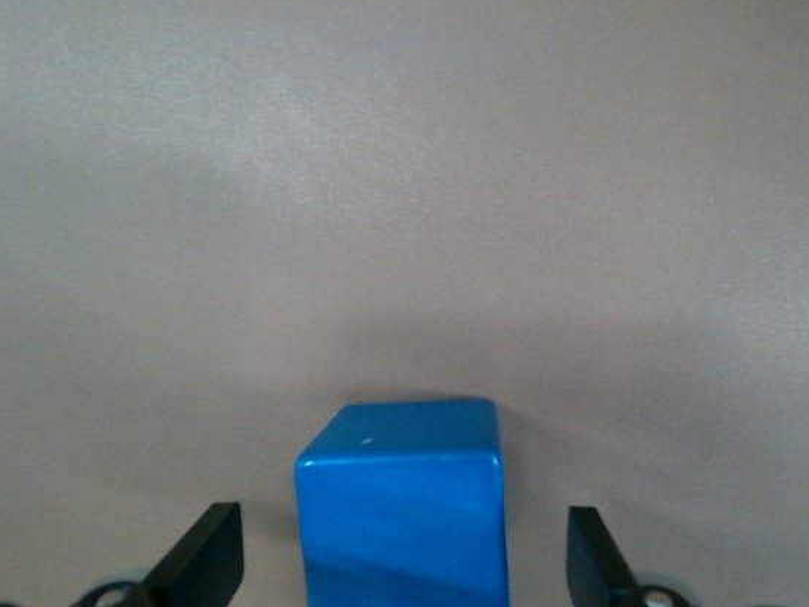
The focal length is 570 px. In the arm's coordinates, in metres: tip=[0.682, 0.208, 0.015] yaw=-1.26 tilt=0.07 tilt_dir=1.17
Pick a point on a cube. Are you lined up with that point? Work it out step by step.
Cube: at (401, 544)
Going straight down, the gripper lands at: (411, 522)
Gap right in the picture ≈ 0.002 m
Gap up in the picture ≈ 0.011 m, ignoring height (the point only appears below the landing spot because of the viewpoint)
Picture right, in the arm's axes = (cos(yaw), sin(yaw)) = (cos(-1.26), sin(-1.26)) = (0.306, -0.952)
Picture up, in the arm's axes = (-sin(yaw), cos(yaw)) = (0.952, 0.306)
Move = gap right × picture right + gap up × picture up = 0.002 × (0.306, -0.952) + 0.011 × (0.952, 0.306) = (0.011, 0.001) m
Goal = tip + move = (0.682, 0.208) + (0.011, 0.001) = (0.693, 0.209) m
Distance to move = √(0.011² + 0.001²) = 0.011 m
Lined up (within 0.02 m)? 0.011 < 0.02, so yes
